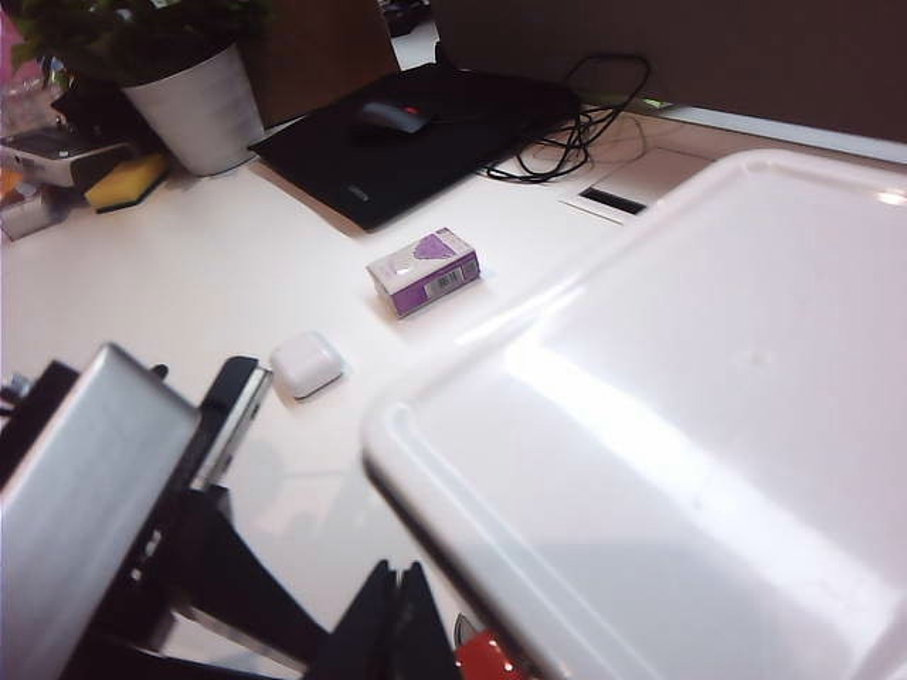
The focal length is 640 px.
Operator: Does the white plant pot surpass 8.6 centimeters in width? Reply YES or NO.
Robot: YES.
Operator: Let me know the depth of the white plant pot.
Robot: Around 84.1 centimeters.
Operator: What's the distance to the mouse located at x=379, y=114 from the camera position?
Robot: Around 73.5 centimeters.
